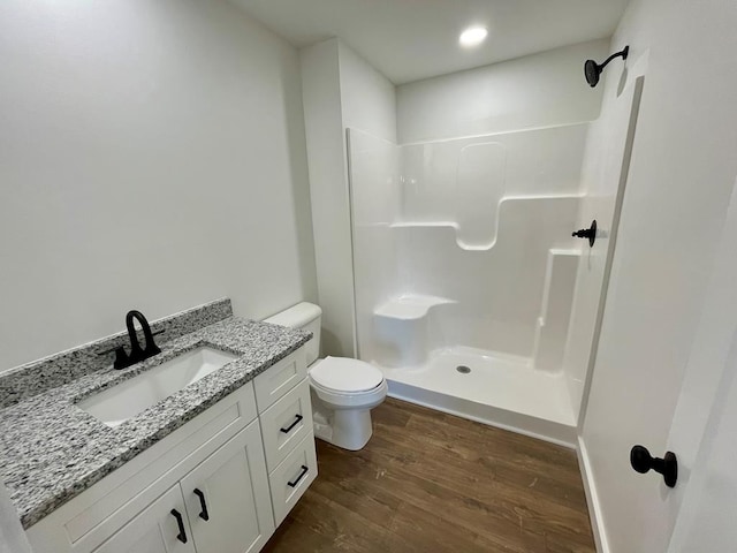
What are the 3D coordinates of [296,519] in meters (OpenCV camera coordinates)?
(-0.33, 1.12, 1.39)

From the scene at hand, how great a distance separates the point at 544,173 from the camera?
7.06 feet

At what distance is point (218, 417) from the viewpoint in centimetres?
97

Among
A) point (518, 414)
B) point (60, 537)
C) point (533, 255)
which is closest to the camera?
point (60, 537)

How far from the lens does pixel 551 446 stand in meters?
1.75

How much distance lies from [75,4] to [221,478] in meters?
1.62

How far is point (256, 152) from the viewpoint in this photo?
1628 mm

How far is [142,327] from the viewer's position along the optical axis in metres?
1.18

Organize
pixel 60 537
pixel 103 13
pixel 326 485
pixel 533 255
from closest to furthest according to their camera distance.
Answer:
pixel 60 537 → pixel 103 13 → pixel 326 485 → pixel 533 255

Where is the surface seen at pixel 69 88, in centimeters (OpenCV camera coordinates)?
(-97, -61, 98)

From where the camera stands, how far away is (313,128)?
1894 millimetres

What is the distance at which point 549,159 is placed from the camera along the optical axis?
211cm

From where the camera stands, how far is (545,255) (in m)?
2.21

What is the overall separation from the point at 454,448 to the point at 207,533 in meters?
1.29

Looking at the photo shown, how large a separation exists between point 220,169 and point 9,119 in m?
0.67

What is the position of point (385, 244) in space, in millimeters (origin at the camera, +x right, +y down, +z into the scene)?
(135, -257, 2453)

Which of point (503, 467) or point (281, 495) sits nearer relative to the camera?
point (281, 495)

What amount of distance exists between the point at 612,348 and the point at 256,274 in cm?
174

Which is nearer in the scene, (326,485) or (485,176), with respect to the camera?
(326,485)

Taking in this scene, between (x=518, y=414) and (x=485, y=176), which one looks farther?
(x=485, y=176)

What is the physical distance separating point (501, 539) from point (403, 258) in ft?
6.36

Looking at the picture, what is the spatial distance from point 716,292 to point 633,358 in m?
0.76

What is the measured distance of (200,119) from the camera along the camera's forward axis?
136 cm
